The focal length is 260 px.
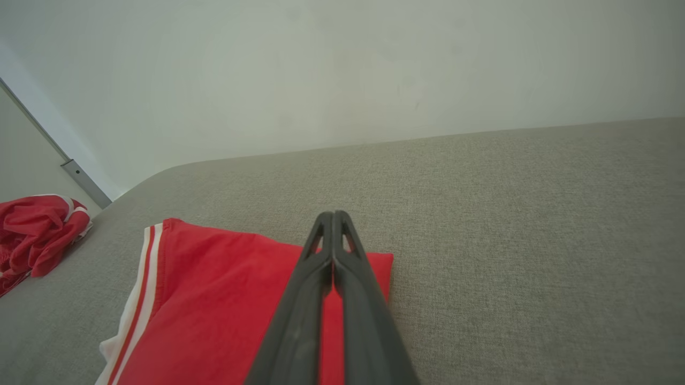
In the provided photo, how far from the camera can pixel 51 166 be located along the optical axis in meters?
0.801

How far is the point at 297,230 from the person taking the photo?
252 mm

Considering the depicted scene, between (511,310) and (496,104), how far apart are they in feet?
1.309

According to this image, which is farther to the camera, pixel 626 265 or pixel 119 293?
pixel 119 293

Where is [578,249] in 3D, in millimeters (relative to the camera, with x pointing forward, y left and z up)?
(169, -157, -39)

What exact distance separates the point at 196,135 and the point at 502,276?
743mm

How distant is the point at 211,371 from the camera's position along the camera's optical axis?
0.459 feet

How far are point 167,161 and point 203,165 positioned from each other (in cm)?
37.8

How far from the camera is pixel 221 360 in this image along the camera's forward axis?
5.66 inches

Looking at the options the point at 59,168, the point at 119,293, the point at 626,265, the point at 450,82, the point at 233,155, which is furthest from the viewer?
the point at 59,168

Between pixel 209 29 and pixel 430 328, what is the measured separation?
625 millimetres

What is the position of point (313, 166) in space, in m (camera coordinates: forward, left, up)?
(0.361, 0.039, 0.034)

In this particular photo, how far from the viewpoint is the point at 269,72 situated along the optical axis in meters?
0.527

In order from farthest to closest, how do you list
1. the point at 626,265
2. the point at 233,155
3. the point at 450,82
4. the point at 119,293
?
the point at 233,155 > the point at 450,82 > the point at 119,293 > the point at 626,265

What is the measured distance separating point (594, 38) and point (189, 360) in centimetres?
58.6

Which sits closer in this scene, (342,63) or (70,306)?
(70,306)

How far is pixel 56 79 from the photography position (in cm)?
72.9

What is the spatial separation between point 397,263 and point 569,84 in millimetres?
431

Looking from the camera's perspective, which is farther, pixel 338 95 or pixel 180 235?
pixel 338 95

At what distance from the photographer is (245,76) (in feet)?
1.793

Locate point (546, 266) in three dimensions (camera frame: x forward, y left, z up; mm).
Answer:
(166, -132, -49)

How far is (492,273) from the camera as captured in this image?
172 mm

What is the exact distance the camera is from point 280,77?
525 millimetres
